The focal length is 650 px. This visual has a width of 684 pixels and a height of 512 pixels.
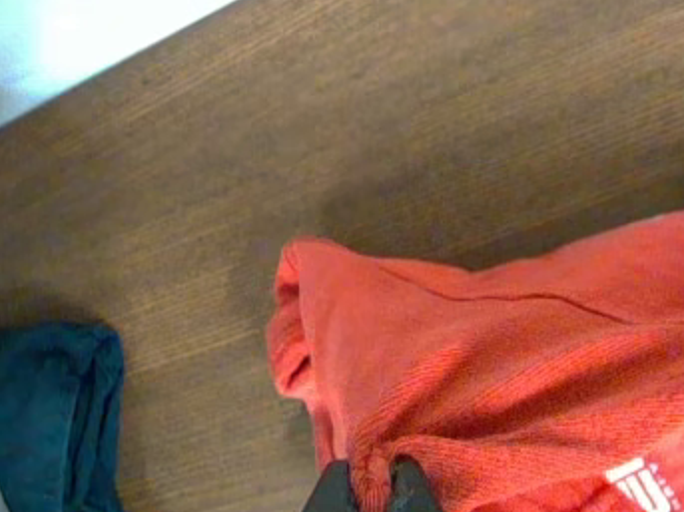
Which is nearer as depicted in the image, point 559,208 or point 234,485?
point 559,208

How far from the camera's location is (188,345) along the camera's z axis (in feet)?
1.01

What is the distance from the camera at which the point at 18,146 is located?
0.34 meters

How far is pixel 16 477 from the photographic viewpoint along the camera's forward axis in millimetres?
277

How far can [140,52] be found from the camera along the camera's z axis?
323mm

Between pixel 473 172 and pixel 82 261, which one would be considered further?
pixel 82 261

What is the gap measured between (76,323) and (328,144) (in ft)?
0.51

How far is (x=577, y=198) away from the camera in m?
0.25

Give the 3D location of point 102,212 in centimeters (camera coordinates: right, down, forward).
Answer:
(-11.7, -2.1, 32.6)

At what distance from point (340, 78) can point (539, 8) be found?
0.290 feet

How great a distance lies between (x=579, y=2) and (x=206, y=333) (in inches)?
8.45

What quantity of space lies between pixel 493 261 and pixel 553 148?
0.168 ft

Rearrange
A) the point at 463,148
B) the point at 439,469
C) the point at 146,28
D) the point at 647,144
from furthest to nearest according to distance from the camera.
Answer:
1. the point at 146,28
2. the point at 463,148
3. the point at 647,144
4. the point at 439,469

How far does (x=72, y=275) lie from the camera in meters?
0.33

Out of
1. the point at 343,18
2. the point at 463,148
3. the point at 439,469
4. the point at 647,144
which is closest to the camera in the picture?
the point at 439,469

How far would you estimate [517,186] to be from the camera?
0.849 feet

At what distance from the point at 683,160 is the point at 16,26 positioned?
27.5 centimetres

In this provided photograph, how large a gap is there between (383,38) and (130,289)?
16.7cm

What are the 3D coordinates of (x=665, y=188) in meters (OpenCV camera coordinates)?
(0.124, -0.026, 0.240)

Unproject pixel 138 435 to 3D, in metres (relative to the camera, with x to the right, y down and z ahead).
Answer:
(-0.096, 0.086, 0.313)

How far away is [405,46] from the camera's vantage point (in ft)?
0.91

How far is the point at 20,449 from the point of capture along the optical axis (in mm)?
279

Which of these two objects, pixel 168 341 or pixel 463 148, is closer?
pixel 463 148
